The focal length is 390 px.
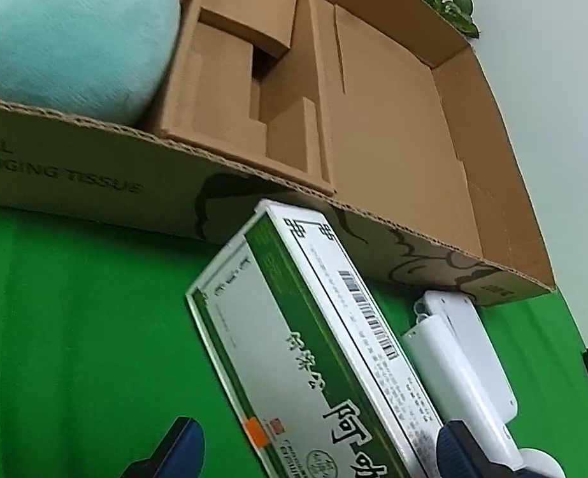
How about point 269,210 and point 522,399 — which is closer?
point 269,210

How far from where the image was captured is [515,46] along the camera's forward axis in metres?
0.855

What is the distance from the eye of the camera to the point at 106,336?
0.138 m

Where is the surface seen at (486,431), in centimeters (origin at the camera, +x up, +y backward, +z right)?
(-10.7, -18.6, 11.2)

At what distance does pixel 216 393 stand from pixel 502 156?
0.370m

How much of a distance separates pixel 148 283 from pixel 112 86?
8.6 cm

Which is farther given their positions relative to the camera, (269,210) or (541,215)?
(541,215)

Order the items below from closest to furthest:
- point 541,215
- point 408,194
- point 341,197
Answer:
point 341,197
point 408,194
point 541,215

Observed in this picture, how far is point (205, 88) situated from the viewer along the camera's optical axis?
0.637 feet

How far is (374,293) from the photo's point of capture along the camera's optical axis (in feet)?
0.810

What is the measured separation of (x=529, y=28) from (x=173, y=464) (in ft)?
3.892

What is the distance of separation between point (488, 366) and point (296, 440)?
18.0cm

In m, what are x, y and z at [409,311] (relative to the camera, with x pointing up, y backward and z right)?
(-0.049, -0.259, 0.080)

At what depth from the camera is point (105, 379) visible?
12.7 cm

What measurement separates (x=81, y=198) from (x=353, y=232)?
4.86 inches

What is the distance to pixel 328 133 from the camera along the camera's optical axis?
0.615ft

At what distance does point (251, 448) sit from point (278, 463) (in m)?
0.014

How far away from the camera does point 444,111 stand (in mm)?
449

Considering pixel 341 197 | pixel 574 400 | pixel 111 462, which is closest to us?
pixel 111 462

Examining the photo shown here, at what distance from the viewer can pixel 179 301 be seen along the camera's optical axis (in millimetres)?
167

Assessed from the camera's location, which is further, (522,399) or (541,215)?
(541,215)

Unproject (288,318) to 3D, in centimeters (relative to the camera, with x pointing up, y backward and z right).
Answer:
(-2.7, -13.3, -0.2)

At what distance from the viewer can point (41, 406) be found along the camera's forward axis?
107 mm
